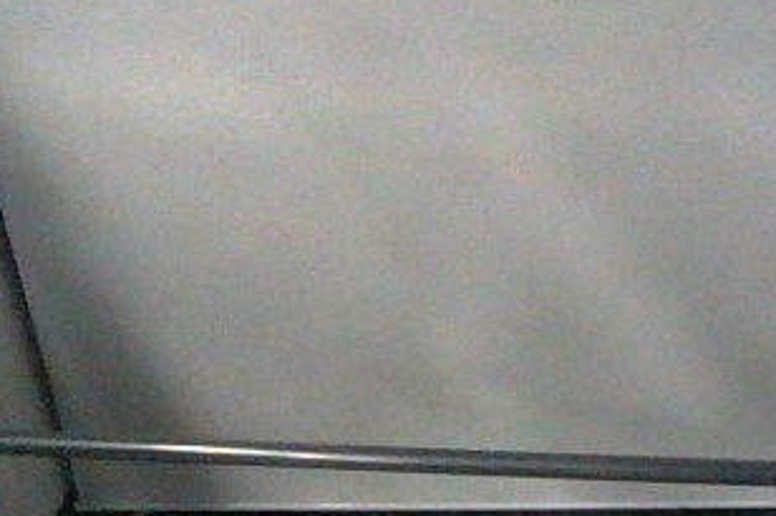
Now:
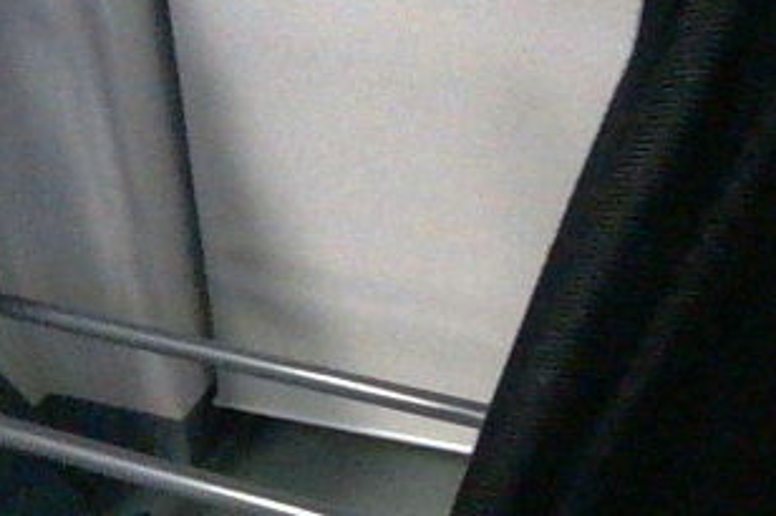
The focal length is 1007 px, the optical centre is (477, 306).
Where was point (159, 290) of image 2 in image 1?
[5, 395]
